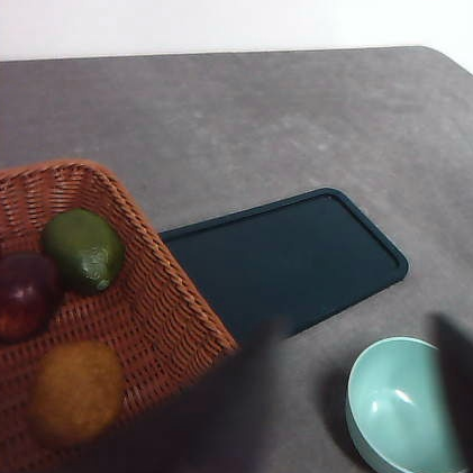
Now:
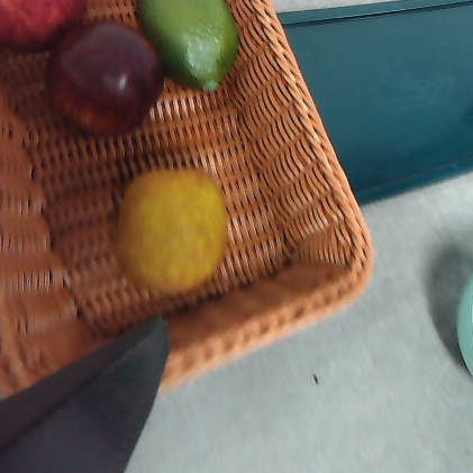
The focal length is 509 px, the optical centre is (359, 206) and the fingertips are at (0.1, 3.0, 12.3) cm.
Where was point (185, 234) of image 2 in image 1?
[85, 385]
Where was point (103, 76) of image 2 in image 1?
[14, 286]
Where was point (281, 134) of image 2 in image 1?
[165, 306]
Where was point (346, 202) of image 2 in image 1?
[222, 336]
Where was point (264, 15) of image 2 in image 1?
[141, 227]
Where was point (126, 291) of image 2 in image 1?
[47, 458]
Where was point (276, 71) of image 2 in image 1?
[155, 261]
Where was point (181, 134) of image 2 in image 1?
[84, 330]
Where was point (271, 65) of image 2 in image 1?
[150, 259]
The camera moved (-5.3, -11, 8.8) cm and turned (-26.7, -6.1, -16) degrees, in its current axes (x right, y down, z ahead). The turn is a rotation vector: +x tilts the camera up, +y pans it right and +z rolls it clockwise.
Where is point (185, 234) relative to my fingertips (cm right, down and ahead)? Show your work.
Match in image 1: (85, 385)
Lens distortion: small
With the camera's turn undone = (85, 385) rotated by (26.7, 6.1, 16) degrees = (152, 71)
Parallax in y = 71 − 234 = -163 px
Pixels from centre = 71 − 206 = -135 px
Depth = (focal length × move down − pixels from centre × move ahead) ÷ parallax = (509 × (-11) − (-135) × 8.8) ÷ (-163) = (-5599 − (-1188)) ÷ (-163) = -4411 ÷ (-163) = 27.1 cm
Right of the camera = (x − centre x) × depth ÷ focal length = (185 − 359) × 27.1 ÷ 509 = -9.3 cm
Down from the camera = (y − centre y) × depth ÷ focal length = (234 − 206) × 27.1 ÷ 509 = 1.5 cm
Offset = (right, down, depth) − fingertips = (-9.3, 1.5, 27.1) − (0.1, 3.0, 12.3) = (-9.4, -1.5, 14.8) cm
If I closed now, would that point be between the fingertips? no
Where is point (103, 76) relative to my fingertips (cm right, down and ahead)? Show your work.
Match in image 1: (14, 286)
Lens distortion: small
With the camera's turn undone = (14, 286) rotated by (26.7, 6.1, 16) degrees = (90, -47)
Parallax in y = -47 − 76 = -123 px
Pixels from centre = -47 − 206 = -253 px
Depth = (focal length × move down − pixels from centre × move ahead) ÷ parallax = (509 × (-11) − (-253) × 8.8) ÷ (-123) = (-5599 − (-2226.4)) ÷ (-123) = -3372.6 ÷ (-123) = 27.4 cm
Right of the camera ≈ -13.6 cm
Down from the camera ≈ -6.9 cm
Offset = (right, down, depth) − fingertips = (-13.6, -6.9, 27.4) − (0.1, 3.0, 12.3) = (-13.7, -9.9, 15.1) cm
If I closed now, would that point be between the fingertips? no
